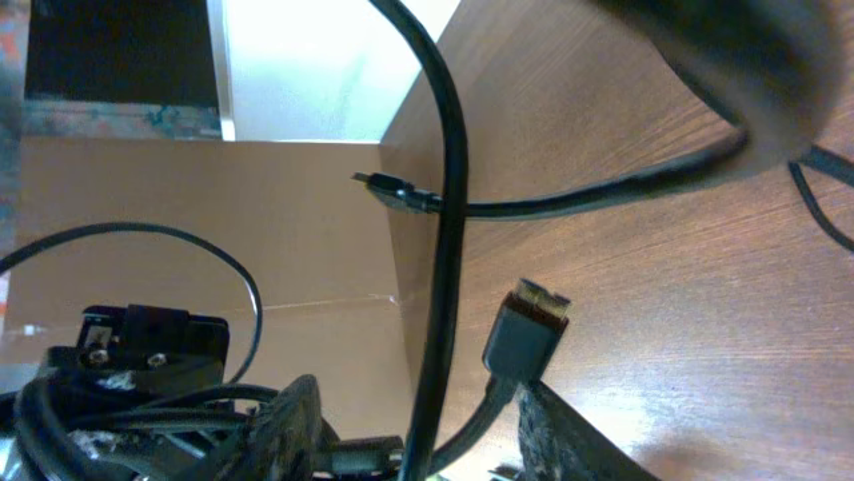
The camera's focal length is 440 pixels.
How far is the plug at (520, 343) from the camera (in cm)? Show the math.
Actual size: about 2.4 cm
Endpoints: (504, 379), (545, 290)
Size in the image = sqrt((545 - 504)^2 + (379 - 290)^2) = 98 px
Depth = focal length * actual size / size in the image = 440 * 2.4 / 98 = 10.8 cm
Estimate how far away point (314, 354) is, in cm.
95.0
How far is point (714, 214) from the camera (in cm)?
34.7
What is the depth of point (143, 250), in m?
0.900
